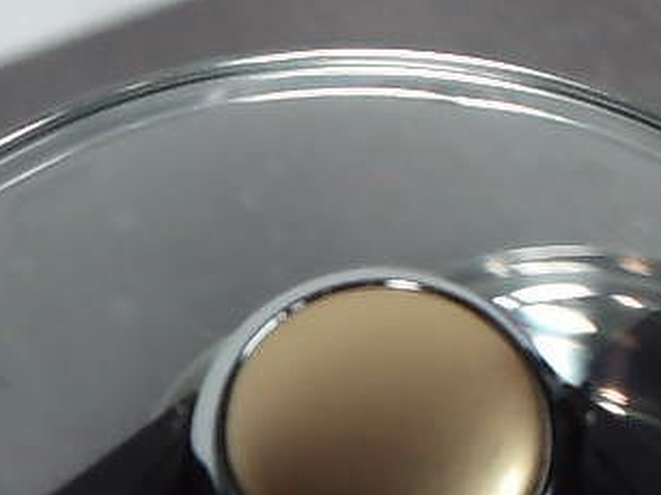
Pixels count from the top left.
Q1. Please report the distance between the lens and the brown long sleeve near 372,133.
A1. brown long sleeve not visible

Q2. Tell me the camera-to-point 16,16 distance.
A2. 72.1 cm

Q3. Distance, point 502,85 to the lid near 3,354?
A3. 10.5 cm

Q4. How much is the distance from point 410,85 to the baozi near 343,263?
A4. not in the image

